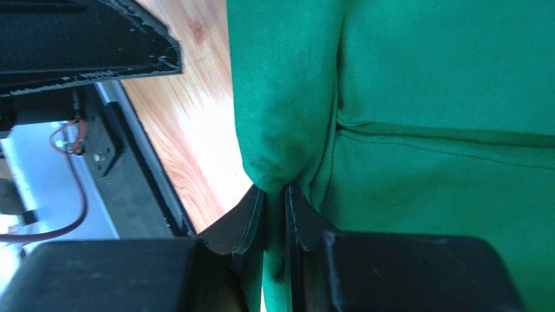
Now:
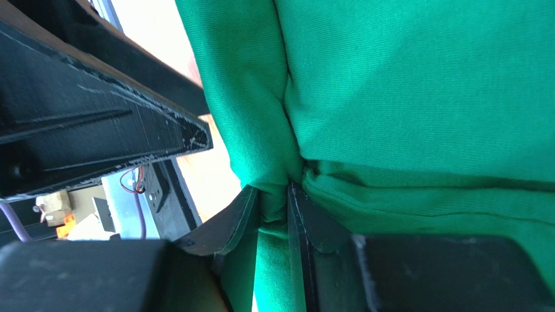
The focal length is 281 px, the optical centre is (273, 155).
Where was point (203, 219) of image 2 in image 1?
[172, 178]
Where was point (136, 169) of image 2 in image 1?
[72, 127]
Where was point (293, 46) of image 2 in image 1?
out of view
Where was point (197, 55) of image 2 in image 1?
out of view
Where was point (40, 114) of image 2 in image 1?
out of view
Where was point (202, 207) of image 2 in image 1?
[173, 164]
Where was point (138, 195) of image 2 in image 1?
[71, 159]
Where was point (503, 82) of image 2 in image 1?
out of view
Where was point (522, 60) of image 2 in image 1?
out of view
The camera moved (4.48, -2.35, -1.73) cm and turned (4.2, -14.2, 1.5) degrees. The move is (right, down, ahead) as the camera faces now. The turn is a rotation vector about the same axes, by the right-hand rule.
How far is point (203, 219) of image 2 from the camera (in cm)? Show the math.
Same point in image 1: (172, 178)
Lens distortion: small
Corrected for the turn = (172, 178) rotated by (-4.2, 14.2, -1.5) degrees = (246, 199)
Shift in x = 246 - 203 = 43 px
Pixels from centre = 246 - 273 = -27 px
Depth = (focal length * move right - pixels from centre * move ahead) / shift = (281 * 4.48 - (-27) * (-1.73)) / 43 = (1258.88 - 46.71) / 43 = 1212.17 / 43 = 28.2 cm
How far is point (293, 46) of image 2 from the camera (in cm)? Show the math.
Same point in image 1: out of view, so can't triangulate
Estimated depth: about 12.8 cm
